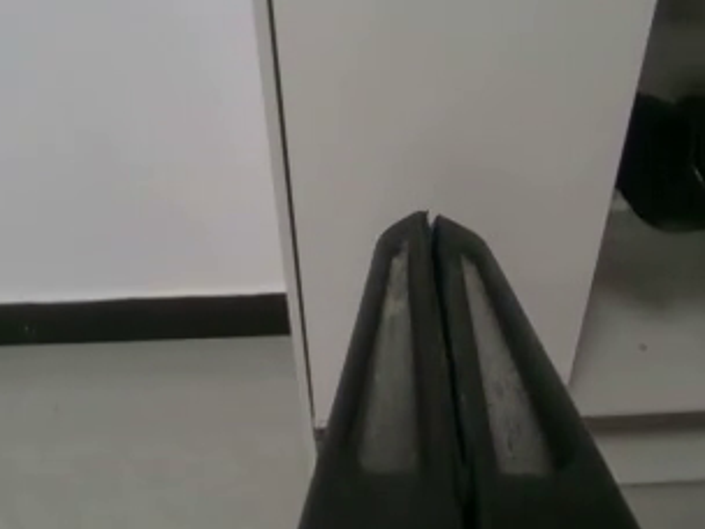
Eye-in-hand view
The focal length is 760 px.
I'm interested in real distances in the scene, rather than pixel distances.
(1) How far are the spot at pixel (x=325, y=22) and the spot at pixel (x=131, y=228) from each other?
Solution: approximately 59.8 cm
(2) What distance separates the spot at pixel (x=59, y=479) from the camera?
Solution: approximately 101.0 cm
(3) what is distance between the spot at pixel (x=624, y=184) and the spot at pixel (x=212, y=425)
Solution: approximately 64.0 cm
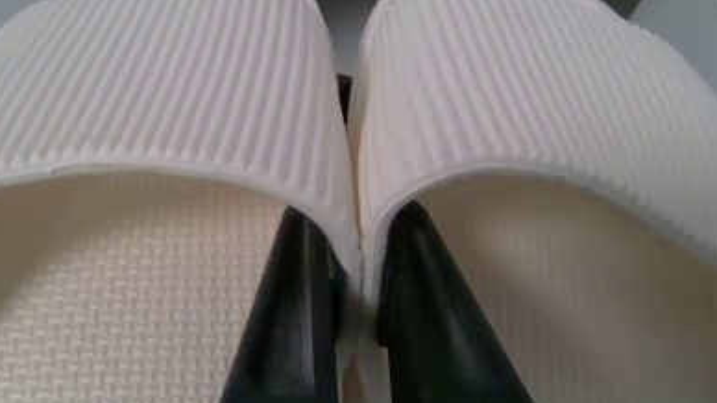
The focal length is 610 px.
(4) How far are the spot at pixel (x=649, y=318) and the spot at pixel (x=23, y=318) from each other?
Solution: approximately 14.0 cm
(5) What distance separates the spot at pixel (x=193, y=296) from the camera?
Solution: approximately 13.8 cm
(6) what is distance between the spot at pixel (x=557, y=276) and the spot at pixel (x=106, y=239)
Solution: approximately 10.6 cm
